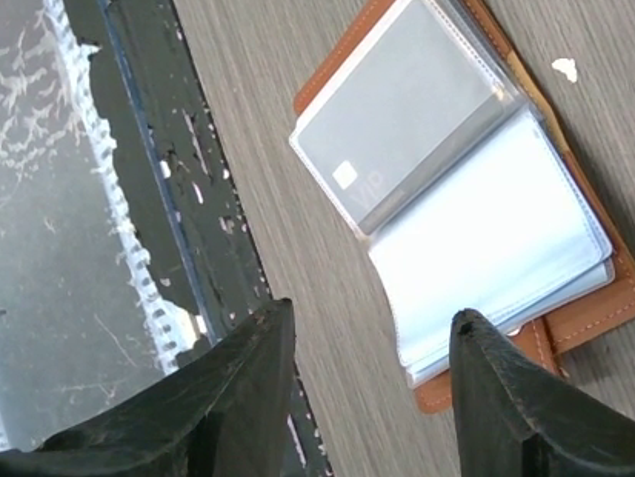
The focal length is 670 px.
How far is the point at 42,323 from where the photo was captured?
56.9cm

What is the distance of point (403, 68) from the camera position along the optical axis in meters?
0.25

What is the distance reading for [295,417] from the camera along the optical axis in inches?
14.09

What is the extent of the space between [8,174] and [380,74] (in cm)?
41.6

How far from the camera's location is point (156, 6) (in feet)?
1.27

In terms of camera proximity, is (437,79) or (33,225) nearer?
(437,79)

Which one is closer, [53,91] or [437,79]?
[437,79]

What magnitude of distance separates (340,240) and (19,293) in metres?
0.39

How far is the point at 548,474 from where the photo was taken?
60 millimetres

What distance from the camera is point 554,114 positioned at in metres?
0.23

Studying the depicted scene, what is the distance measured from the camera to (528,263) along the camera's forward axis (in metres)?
0.22

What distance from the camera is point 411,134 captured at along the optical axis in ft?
0.83

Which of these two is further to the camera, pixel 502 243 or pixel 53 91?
pixel 53 91

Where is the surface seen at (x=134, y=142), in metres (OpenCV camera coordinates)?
(-0.110, -0.059, 0.418)

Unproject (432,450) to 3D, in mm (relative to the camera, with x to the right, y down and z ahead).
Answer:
(52, 94, 292)

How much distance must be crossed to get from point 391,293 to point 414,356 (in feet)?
0.10

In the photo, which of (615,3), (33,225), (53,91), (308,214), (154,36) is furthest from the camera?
(33,225)

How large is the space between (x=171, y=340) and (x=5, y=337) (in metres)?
0.29

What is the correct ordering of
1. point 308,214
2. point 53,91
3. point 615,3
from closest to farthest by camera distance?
point 615,3 → point 308,214 → point 53,91

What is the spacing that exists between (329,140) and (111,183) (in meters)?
0.22

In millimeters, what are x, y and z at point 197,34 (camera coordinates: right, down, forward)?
(-63, -109, 364)

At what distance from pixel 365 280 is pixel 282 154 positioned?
7.7cm

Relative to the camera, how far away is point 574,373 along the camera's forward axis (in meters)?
0.24
